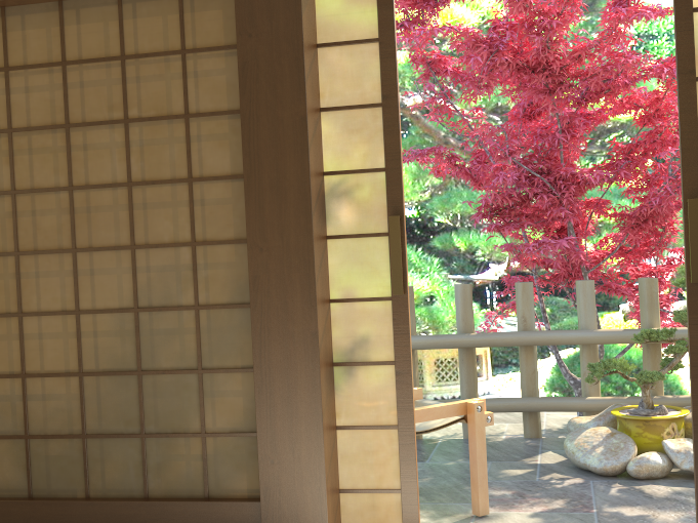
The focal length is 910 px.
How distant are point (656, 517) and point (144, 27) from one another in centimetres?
306

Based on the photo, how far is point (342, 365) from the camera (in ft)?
11.7

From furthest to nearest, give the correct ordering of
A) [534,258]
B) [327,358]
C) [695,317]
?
1. [534,258]
2. [327,358]
3. [695,317]

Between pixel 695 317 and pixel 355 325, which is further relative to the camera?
pixel 355 325

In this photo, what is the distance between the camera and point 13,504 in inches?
147

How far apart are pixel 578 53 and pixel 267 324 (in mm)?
3204

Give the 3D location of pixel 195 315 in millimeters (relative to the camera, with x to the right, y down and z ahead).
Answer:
(-601, 211, 3585)

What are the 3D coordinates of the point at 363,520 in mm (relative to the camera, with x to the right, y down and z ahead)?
(57, 1017, 3562)

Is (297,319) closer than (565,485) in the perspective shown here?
Yes

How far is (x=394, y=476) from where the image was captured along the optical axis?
3.53 meters

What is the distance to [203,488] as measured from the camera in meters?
3.59

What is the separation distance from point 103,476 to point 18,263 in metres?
0.93

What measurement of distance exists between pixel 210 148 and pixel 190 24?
1.61 feet

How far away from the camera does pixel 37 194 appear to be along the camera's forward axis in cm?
374

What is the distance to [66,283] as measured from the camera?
12.2 ft

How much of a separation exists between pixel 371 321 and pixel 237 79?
1.07 m

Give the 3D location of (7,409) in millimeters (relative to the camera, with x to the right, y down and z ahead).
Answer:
(-1398, 608, 3782)

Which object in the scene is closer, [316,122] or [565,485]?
[316,122]

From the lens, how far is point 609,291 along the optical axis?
6581 mm

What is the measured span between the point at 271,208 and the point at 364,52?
714mm

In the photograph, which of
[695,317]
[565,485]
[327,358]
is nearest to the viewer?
[695,317]

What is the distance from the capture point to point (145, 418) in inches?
144

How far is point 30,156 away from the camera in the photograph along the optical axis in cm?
374
